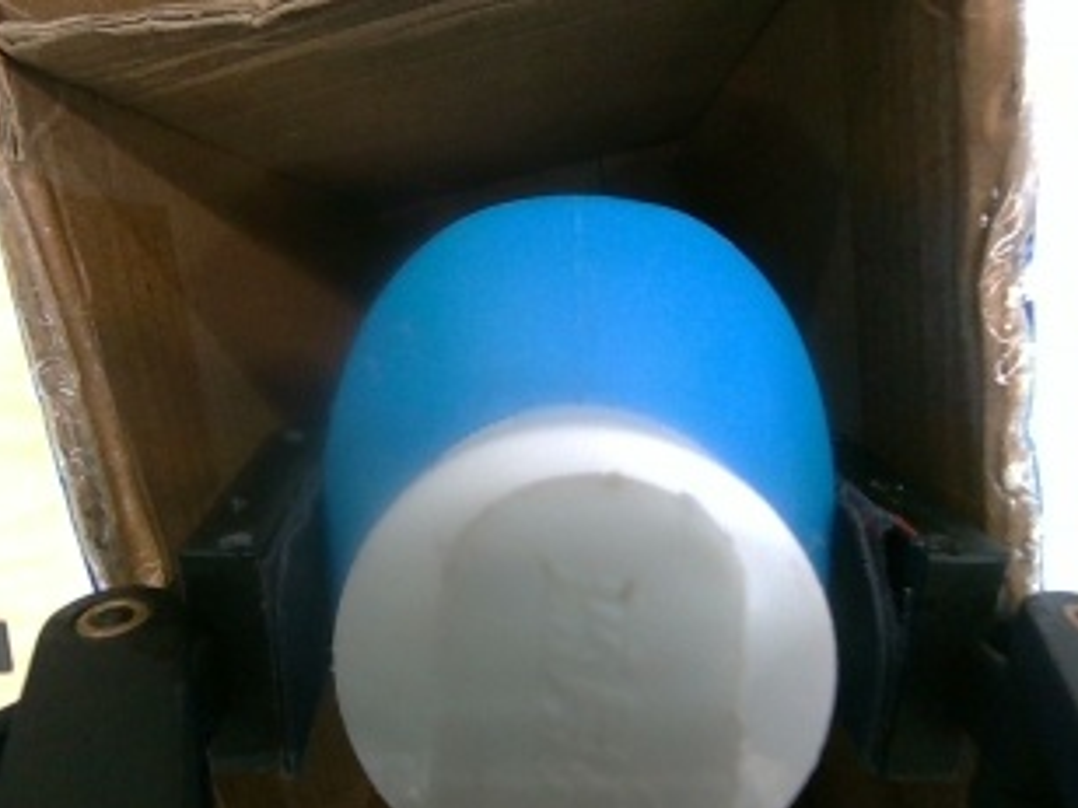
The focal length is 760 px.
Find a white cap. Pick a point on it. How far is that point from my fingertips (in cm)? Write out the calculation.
Where the fingertips would meet: at (549, 465), depth ≈ 11.2 cm
White cap: at (586, 638), depth ≈ 6.1 cm
Forward = object depth - fingertip depth = 6.1 - 11.2 = -5.1 cm
Right of the fingertips ≈ -0.2 cm
Down from the fingertips ≈ 1.1 cm
Total distance = √(forward² + right² + down²) = √((-5.1)² + (-0.2)² + 1.1²) = 5.2 cm
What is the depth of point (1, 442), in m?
0.28
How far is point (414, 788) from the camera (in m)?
0.06
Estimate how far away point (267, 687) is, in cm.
7.0
